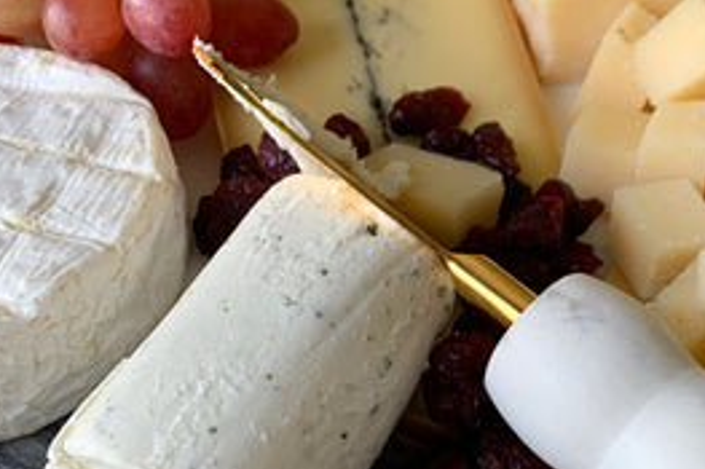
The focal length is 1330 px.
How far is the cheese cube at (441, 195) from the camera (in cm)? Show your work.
Endpoints: (368, 155), (495, 224)
Actual size ≈ 3.4 cm
Size in the image = √((495 − 368)² + (224 − 155)²) = 145 px
Distance = focal length × actual size ÷ size in the image = 1330 × 3.4 ÷ 145 = 31.2 cm
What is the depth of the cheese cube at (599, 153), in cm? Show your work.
Endpoints: (612, 105), (587, 198)
Actual size ≈ 2.4 cm
Size in the image = √((612 − 587)² + (198 − 105)²) = 96 px
Distance = focal length × actual size ÷ size in the image = 1330 × 2.4 ÷ 96 = 33.2 cm
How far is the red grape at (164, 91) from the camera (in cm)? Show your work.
Endpoints: (128, 38), (199, 132)
Actual size ≈ 2.9 cm
Size in the image = √((199 − 128)² + (132 − 38)²) = 118 px
Distance = focal length × actual size ÷ size in the image = 1330 × 2.9 ÷ 118 = 32.7 cm
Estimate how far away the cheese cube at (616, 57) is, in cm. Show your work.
Endpoints: (633, 2), (622, 109)
Actual size ≈ 2.8 cm
Size in the image = √((633 − 622)² + (109 − 2)²) = 108 px
Distance = focal length × actual size ÷ size in the image = 1330 × 2.8 ÷ 108 = 34.5 cm
